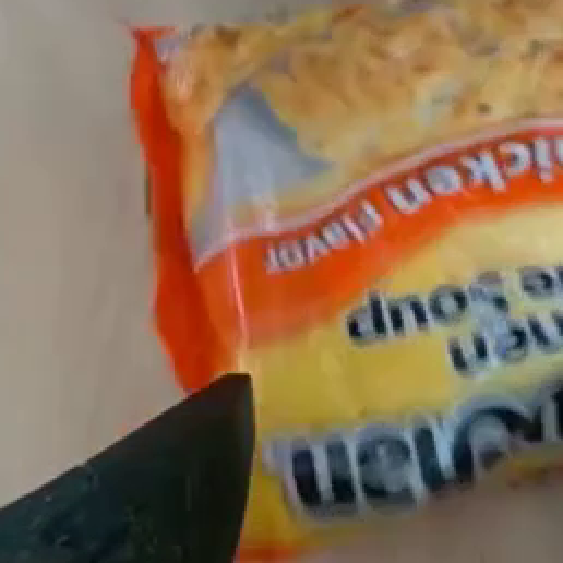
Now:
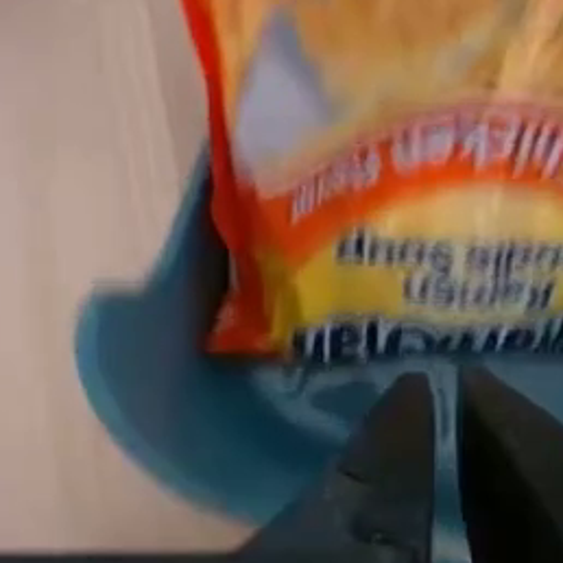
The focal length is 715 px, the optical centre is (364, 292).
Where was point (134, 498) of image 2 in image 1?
out of view
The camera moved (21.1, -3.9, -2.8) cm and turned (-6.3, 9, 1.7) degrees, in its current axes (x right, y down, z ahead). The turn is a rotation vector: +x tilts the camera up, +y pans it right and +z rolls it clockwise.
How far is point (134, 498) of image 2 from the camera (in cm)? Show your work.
In image 1: out of view, so can't triangulate
Depth by eye ≈ 19.2 cm
